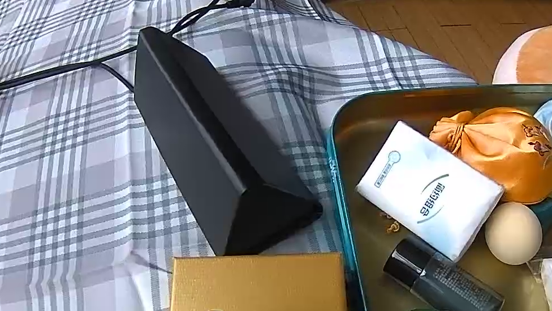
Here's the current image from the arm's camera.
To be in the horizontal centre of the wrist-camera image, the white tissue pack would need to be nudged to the left.
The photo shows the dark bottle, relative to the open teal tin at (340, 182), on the right.
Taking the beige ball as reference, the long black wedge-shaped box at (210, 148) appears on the left side in the photo.
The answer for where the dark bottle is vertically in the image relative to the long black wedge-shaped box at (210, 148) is down.
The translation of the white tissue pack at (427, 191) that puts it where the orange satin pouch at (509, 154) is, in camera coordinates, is 5.4cm to the right, 2.4cm up and 0.6cm forward.
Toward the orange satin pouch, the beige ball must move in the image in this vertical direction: up.
